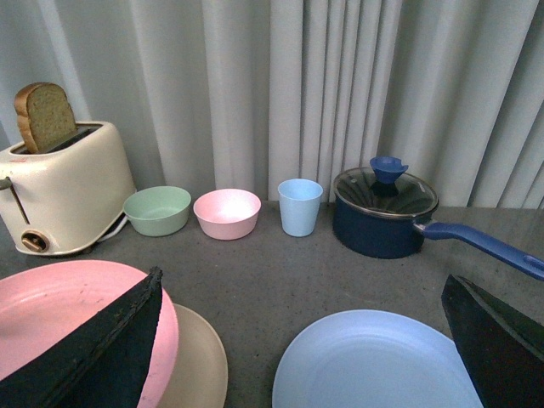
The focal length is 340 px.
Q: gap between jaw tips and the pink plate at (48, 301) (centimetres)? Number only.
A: 38.2
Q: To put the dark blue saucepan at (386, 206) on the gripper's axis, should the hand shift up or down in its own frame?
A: down
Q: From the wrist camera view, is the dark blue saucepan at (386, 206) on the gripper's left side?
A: No.
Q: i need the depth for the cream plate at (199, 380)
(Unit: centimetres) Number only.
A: 34.3
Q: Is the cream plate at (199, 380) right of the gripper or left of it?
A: left
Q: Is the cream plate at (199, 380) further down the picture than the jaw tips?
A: Yes.
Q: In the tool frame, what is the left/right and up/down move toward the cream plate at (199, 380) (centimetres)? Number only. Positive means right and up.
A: (-8.3, -25.4)
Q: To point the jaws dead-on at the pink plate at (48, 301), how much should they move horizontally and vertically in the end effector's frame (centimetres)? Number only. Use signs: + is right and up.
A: (-25.7, -20.6)
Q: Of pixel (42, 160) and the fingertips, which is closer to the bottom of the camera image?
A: The fingertips.
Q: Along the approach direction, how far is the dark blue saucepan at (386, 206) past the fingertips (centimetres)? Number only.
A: 37.1
